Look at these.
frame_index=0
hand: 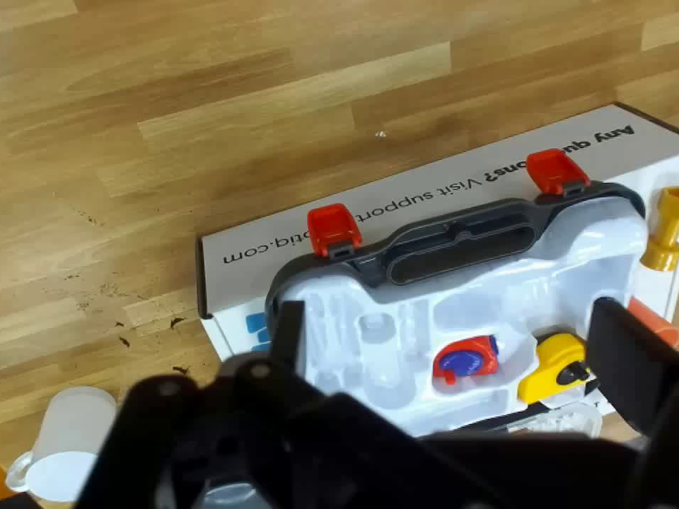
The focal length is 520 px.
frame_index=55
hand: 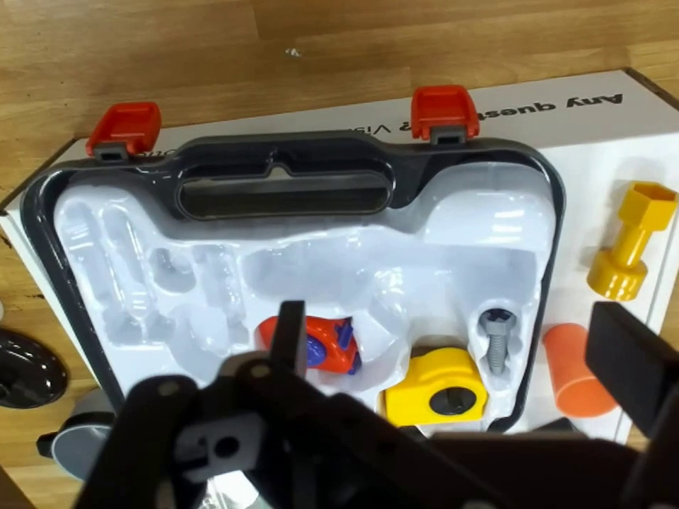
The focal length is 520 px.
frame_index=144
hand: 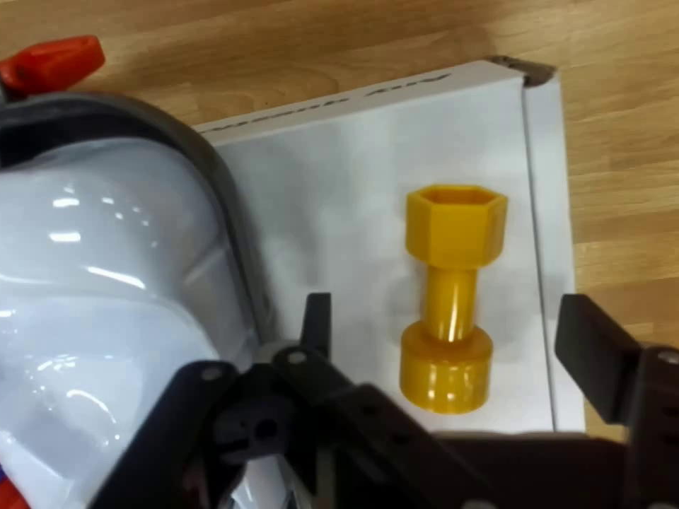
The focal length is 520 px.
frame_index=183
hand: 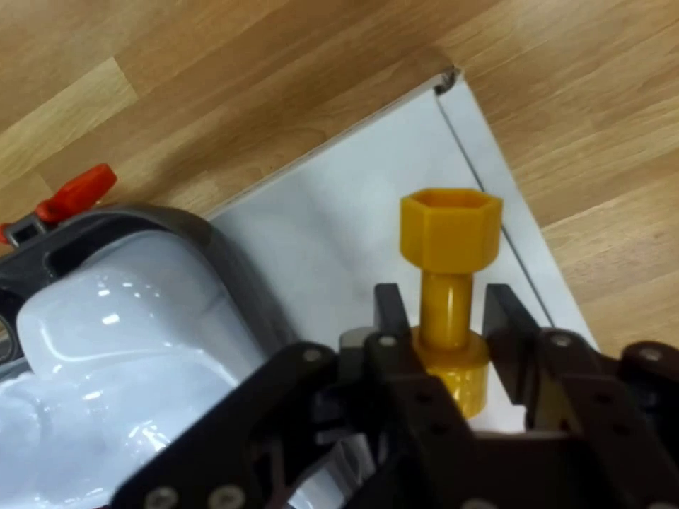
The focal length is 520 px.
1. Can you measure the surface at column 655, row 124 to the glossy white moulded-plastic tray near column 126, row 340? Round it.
Approximately 11 in
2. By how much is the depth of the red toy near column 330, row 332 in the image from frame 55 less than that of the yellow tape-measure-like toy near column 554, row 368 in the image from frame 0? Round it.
5 in
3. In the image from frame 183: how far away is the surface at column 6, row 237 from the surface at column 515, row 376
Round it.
Approximately 7 in
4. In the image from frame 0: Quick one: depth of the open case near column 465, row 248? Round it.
Approximately 14 in
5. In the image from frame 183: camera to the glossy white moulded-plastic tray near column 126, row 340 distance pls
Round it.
Approximately 6 in
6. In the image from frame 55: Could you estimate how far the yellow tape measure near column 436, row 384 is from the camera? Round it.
Approximately 13 in
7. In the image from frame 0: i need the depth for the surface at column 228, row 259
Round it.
Approximately 17 in
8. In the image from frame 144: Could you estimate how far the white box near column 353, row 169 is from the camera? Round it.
Approximately 7 in
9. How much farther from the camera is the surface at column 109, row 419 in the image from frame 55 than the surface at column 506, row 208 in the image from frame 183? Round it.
15 in
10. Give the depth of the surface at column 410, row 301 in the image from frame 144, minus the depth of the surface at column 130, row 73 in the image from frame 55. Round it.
-8 in
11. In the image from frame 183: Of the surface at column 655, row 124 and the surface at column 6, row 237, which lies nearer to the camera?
The surface at column 6, row 237
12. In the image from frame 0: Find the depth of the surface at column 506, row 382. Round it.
Approximately 17 in
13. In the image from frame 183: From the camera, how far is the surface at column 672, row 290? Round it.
Approximately 12 in
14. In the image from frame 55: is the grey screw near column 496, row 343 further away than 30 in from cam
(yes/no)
No
